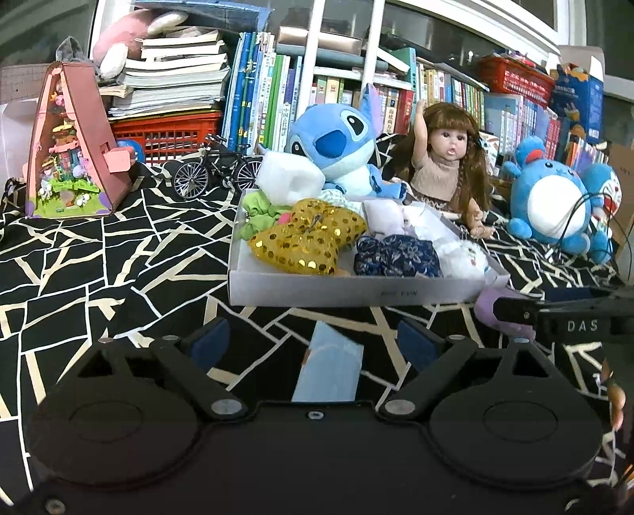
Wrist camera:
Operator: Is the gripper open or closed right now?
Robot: It is open.
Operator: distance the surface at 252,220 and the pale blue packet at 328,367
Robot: 194mm.
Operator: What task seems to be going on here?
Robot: Probably sorting small items into the box.
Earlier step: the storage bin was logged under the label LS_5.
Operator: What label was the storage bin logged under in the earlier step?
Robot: The storage bin was logged under the label LS_5.
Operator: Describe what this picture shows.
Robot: A gripper is over a black-and-white patterned cloth with a shallow box of small soft items, a blue Stitch plush, a doll, other toys, a model bicycle and rows of books behind.
